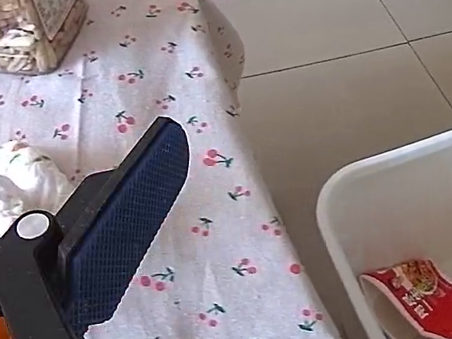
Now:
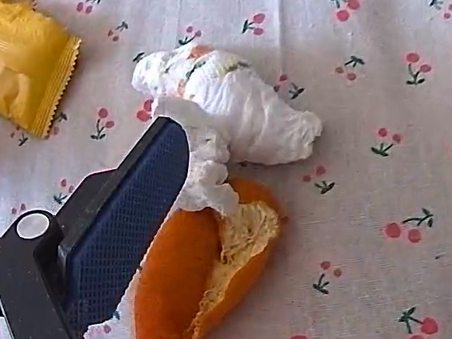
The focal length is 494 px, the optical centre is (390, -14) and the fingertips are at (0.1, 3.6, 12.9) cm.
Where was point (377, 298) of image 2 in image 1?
[133, 328]
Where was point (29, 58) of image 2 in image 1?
out of view
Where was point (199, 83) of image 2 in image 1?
[16, 168]
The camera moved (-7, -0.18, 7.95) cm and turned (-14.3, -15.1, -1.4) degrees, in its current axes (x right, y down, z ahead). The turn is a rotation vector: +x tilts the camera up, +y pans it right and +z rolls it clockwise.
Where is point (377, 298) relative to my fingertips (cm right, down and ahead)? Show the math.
In image 1: (133, 328)
Lens distortion: too large to triangulate
Depth by eye: about 15.6 cm
Right of the camera: about -0.5 cm
Down from the camera: about 11.5 cm
From the fingertips = (right, down, depth) - fingertips = (-0.5, 11.5, 15.6) - (0.1, 3.6, 12.9) = (-0.6, 7.9, 2.7) cm
Between the fingers? no
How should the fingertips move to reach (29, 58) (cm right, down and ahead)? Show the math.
In image 1: out of view, so can't triangulate
Depth by eye: about 21.1 cm
Right of the camera: about -19.4 cm
Down from the camera: about 3.9 cm
From the fingertips = (right, down, depth) - fingertips = (-19.4, 3.9, 21.1) - (0.1, 3.6, 12.9) = (-19.5, 0.3, 8.2) cm
Between the fingers? no
